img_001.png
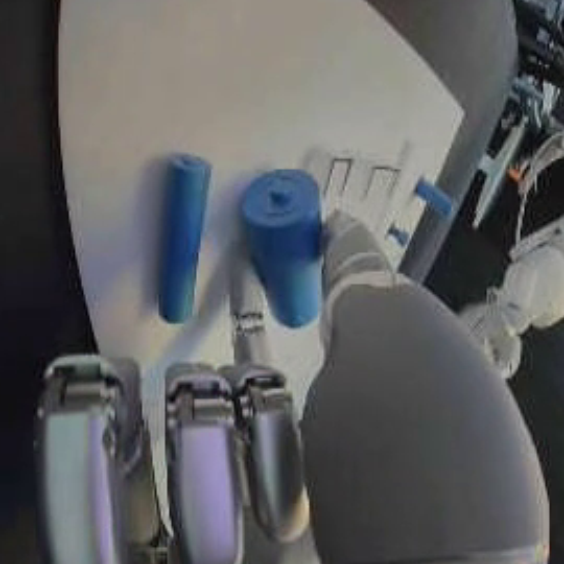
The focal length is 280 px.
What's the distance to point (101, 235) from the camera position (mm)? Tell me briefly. Its depth is about 84 mm.
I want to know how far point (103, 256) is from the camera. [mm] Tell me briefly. The depth is 88 mm.
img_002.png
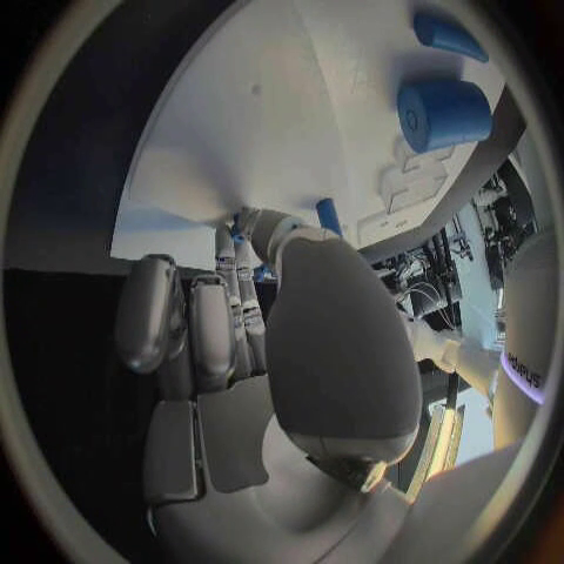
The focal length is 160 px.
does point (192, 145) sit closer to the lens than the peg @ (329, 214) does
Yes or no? Yes.
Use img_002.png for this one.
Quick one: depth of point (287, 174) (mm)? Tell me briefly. It's about 113 mm away.
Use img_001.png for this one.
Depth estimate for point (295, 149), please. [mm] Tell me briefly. I'd say 133 mm.
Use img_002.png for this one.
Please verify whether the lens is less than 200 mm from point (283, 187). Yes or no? Yes.
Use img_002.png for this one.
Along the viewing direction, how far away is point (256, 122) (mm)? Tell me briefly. It's about 71 mm away.
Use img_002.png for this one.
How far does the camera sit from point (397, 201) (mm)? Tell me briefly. Looks like 135 mm.
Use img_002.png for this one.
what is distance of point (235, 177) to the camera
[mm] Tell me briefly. The depth is 104 mm.
